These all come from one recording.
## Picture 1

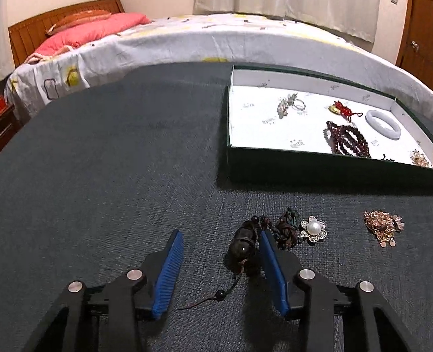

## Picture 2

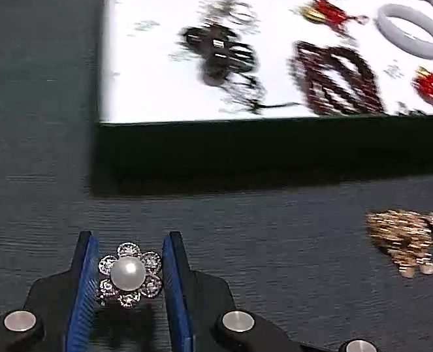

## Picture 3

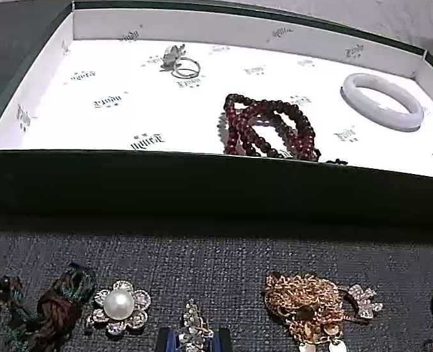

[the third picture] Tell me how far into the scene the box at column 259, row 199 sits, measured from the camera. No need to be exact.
16 cm
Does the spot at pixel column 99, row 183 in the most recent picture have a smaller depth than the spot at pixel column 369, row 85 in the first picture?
Yep
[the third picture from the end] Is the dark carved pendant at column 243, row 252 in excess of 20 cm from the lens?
Nope
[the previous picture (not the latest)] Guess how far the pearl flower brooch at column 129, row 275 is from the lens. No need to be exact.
12 cm
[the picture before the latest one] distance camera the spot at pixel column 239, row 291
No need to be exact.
15 cm
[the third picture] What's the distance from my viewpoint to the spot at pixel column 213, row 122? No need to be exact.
23 cm
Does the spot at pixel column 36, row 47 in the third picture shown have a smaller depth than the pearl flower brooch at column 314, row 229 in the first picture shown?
Nope
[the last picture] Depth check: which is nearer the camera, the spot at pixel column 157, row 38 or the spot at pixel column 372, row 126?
The spot at pixel column 372, row 126
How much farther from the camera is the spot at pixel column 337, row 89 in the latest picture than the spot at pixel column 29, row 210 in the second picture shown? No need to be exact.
14 cm
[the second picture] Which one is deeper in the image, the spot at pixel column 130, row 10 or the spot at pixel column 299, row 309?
The spot at pixel column 130, row 10
